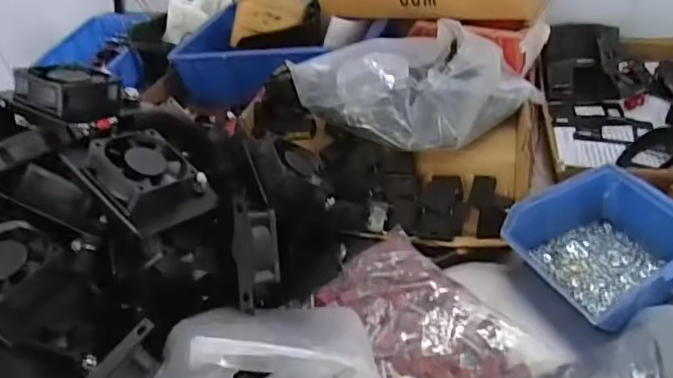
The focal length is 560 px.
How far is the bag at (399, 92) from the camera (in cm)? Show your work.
Edges: (301, 105), (501, 52)
True size ≈ 21.2 cm
Apparent size = sqrt((501 - 301)^2 + (105 - 52)^2) = 207 px
Distance from the camera = focal length * true size / apparent size = 560 * 21.2 / 207 = 57.4 cm
